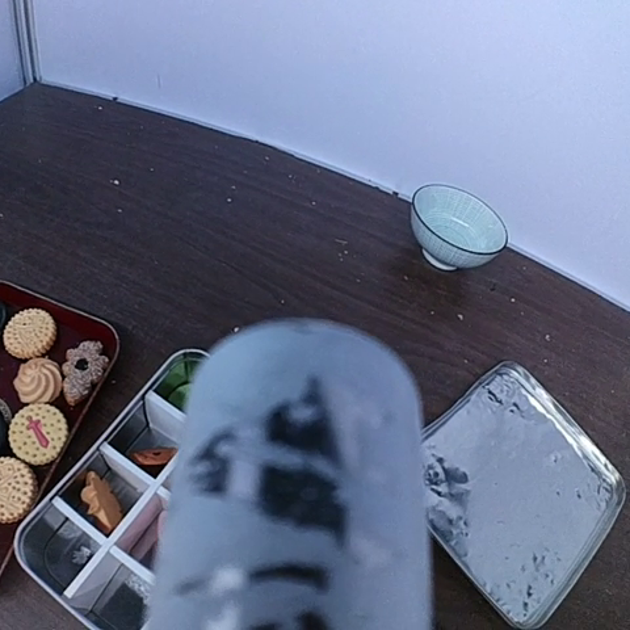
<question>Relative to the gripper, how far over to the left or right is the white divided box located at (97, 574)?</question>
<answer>Left by 4.4 in.</answer>
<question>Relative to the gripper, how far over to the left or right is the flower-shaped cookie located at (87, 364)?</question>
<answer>Left by 6.3 in.</answer>
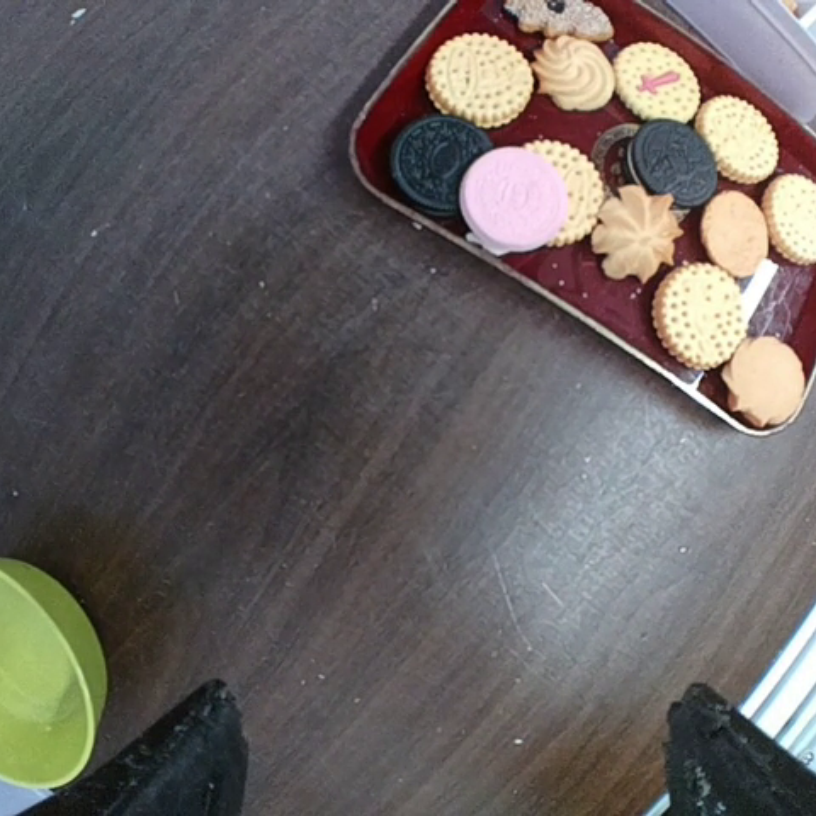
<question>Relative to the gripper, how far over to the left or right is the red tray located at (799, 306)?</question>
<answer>Right by 7.0 in.</answer>
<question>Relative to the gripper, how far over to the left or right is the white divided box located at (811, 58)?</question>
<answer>Right by 6.8 in.</answer>
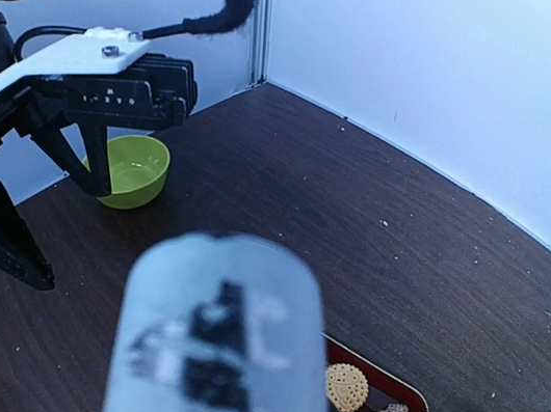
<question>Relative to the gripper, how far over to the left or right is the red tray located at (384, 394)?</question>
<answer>Right by 1.6 in.</answer>
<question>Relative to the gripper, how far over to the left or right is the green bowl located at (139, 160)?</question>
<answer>Left by 4.6 in.</answer>
